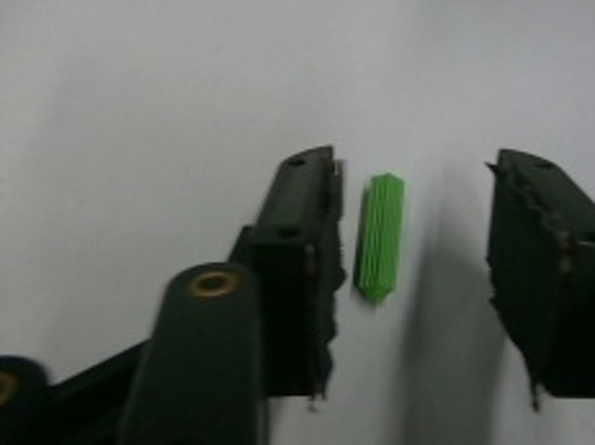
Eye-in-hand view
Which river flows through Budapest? The Danube
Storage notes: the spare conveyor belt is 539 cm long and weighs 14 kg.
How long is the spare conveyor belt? 539 cm
What's your best estimate of how long the small ribbed green plug located at (379, 237) is, in inches? Tell me briefly. Approximately 1.1 inches.
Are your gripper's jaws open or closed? Open
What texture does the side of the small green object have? It has fine ridges running along its length.
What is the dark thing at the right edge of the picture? One of the gripper's jaws
